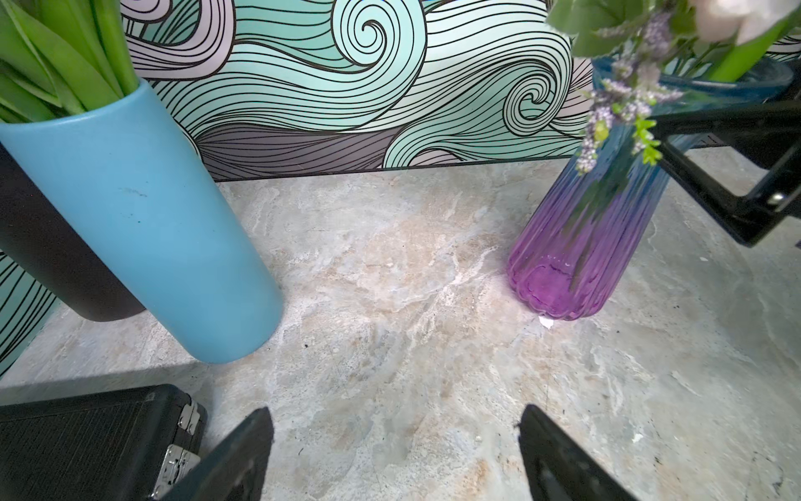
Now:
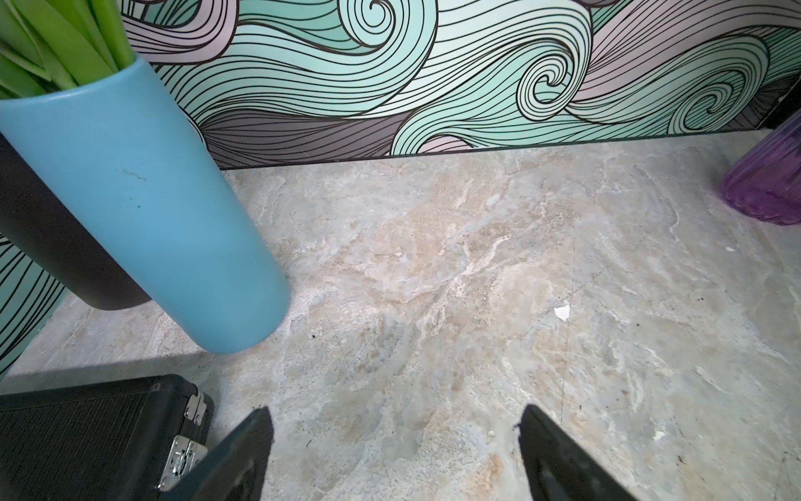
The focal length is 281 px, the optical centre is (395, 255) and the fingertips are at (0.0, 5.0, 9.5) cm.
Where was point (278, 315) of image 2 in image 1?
[271, 325]
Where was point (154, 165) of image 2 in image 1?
[155, 183]
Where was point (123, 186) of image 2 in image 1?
[124, 202]
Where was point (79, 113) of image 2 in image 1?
[86, 136]
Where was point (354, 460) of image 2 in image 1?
[345, 467]
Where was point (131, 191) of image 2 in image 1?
[132, 208]
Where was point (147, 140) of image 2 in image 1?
[149, 159]
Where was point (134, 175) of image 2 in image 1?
[136, 193]
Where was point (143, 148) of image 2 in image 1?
[145, 167]
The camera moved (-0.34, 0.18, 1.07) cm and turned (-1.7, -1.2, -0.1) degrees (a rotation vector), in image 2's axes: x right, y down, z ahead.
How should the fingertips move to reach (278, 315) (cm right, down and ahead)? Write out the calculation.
Match in image 1: (271, 325)
Lens distortion: small
Without the rotation = (271, 325) rotated by (1.7, 1.2, 0.1) degrees = (279, 315)
Disparity in x = 279 - 278 = 1 px, too small to triangulate
Depth ≈ 28.9 cm
Right of the camera ≈ -12.0 cm
Down from the camera ≈ 5.8 cm
From the fingertips = (right, down, depth) - fingertips = (-12.0, 5.8, 28.9) - (0.0, 5.0, 9.5) = (-12.0, 0.8, 19.4) cm
Between the fingers? no
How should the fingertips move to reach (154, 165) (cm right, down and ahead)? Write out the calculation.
Match in image 1: (155, 183)
Lens distortion: small, but non-square pixels can throw off triangulation
Depth ≈ 15.7 cm
Right of the camera ≈ -13.5 cm
Down from the camera ≈ -4.8 cm
From the fingertips = (right, down, depth) - fingertips = (-13.5, -4.8, 15.7) - (0.0, 5.0, 9.5) = (-13.5, -9.8, 6.2) cm
Between the fingers? no
